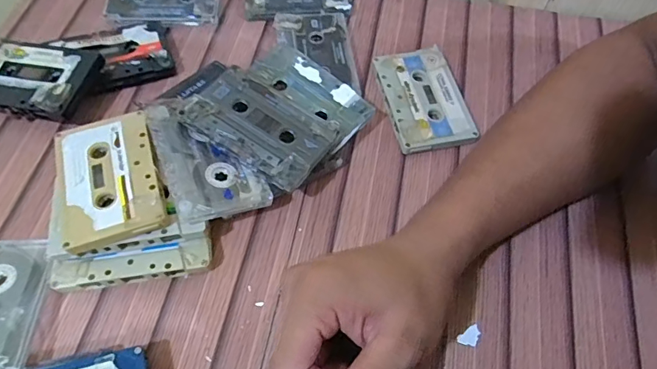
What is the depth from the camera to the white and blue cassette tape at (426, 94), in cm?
37.0
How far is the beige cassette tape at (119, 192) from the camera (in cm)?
30.0
